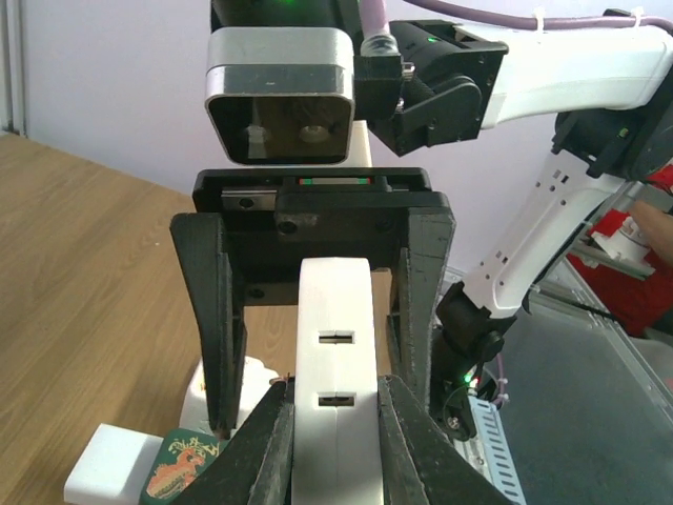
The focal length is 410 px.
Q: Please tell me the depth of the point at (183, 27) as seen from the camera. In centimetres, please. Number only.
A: 63.2
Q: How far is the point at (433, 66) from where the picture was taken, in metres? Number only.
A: 0.225
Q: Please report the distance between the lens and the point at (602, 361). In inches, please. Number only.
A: 31.9
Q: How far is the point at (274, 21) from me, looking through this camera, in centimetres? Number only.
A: 11.9
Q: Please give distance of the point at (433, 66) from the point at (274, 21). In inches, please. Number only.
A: 5.3
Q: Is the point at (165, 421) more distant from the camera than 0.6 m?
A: Nope.
